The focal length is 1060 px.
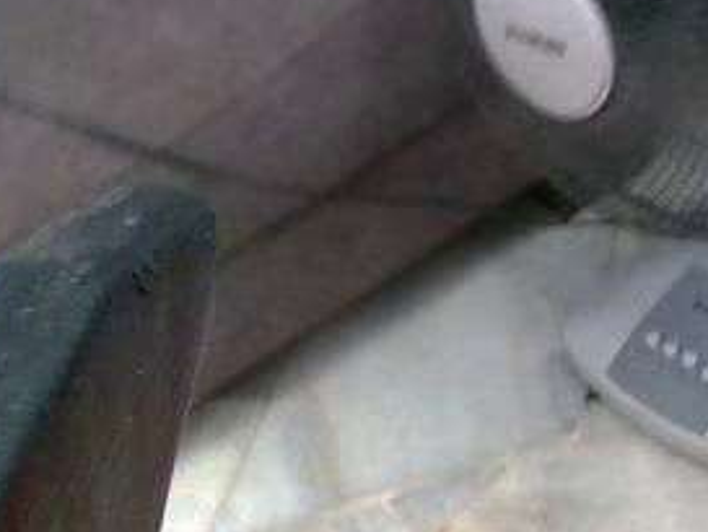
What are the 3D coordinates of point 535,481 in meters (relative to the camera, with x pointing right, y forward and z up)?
(0.140, 0.825, -0.166)

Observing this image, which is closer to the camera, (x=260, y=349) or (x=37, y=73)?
(x=37, y=73)

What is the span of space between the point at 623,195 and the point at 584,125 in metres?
0.062

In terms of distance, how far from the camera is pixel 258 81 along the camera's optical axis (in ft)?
2.320

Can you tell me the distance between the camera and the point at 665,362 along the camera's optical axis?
2.624ft

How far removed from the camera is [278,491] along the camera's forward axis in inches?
35.06

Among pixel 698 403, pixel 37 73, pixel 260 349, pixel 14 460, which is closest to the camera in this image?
pixel 14 460

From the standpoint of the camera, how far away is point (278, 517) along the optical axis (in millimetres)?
873

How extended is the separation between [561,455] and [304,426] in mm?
224

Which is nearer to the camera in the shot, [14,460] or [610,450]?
[14,460]

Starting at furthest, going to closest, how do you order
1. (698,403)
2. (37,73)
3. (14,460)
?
(698,403) → (37,73) → (14,460)

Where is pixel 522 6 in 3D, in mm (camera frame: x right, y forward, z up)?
(90, 552, 139)

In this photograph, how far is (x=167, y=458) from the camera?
0.094 meters

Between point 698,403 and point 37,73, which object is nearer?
point 37,73

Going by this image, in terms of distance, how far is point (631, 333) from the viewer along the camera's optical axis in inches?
32.55

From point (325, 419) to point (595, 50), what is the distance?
0.487 meters

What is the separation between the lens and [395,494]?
85.5 cm

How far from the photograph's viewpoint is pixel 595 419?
2.773ft

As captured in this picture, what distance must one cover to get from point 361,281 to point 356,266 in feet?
0.066

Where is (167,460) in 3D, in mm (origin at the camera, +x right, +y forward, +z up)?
(-16, 94, -16)

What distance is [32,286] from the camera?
0.253 ft

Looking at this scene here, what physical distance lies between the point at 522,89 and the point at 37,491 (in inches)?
21.80

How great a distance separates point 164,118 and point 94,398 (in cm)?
63.9
